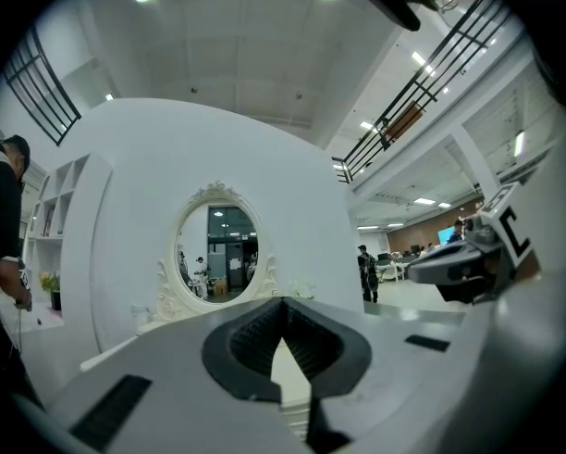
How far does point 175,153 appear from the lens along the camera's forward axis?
2.566 feet

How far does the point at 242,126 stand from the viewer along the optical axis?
101.1cm

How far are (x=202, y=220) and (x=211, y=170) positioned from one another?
35.1 cm

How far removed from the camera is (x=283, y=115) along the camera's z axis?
13.511ft

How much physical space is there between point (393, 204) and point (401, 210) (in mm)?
1391

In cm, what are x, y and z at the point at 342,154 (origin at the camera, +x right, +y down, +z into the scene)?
(249.7, -303.1, 516.5)

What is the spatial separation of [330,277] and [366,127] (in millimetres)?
5659

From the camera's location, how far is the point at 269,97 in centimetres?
342.0

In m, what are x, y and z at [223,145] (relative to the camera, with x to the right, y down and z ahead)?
(-0.442, -0.604, 0.898)

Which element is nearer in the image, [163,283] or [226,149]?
[163,283]

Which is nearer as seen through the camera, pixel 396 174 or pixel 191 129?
pixel 191 129

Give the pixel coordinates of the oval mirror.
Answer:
(217,251)

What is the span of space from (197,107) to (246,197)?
1.18 m

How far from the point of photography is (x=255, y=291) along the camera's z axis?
2.114ft

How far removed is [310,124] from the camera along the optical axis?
4.54m

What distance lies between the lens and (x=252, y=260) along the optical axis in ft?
2.36

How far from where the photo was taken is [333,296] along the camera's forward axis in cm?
77.0

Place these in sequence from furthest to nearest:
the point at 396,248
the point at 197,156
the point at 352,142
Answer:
the point at 396,248
the point at 352,142
the point at 197,156
